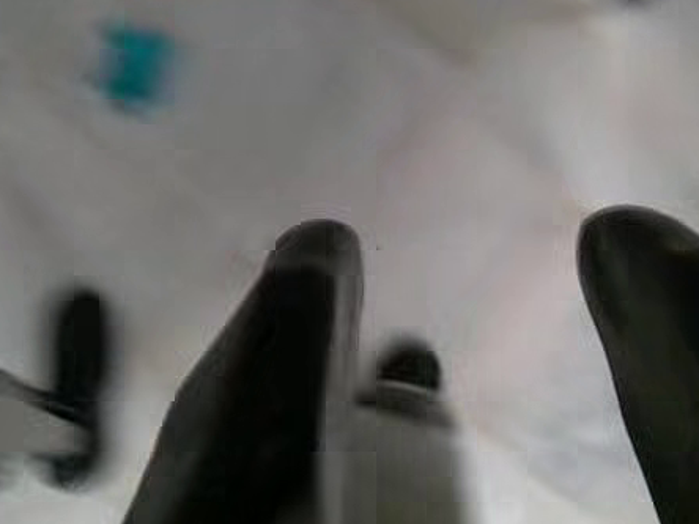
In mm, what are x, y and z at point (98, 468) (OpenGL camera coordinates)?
(-234, -192, -614)

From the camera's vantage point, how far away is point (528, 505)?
60.2 cm

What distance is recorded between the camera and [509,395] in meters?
0.605

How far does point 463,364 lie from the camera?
60.6 cm

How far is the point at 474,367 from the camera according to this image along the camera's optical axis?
1.988 feet

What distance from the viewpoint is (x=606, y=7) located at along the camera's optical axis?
60.3cm

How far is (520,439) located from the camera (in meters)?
0.604

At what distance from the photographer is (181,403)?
6.8 cm

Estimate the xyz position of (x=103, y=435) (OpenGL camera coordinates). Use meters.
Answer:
(-0.229, -0.161, -0.611)

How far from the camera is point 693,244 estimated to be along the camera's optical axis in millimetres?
79

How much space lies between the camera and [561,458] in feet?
1.979
